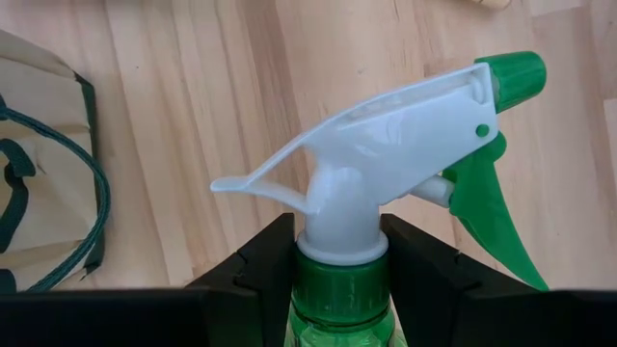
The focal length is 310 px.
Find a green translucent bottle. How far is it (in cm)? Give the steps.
Pixel: (341, 316)
Edge pixels: (292, 299), (388, 299)
Span in pixels = 388 - 292 = 96 px
True span ≈ 2.8 cm
Distance from the camera = focal length × true span / span in pixels = 310 × 2.8 / 96 = 9.0 cm
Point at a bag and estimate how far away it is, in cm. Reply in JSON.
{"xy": [54, 197], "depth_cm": 20.8}
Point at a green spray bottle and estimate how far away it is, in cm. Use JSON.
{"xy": [415, 144], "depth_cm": 8.3}
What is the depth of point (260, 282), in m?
0.063
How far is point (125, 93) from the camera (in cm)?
26.7
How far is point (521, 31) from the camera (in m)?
0.257
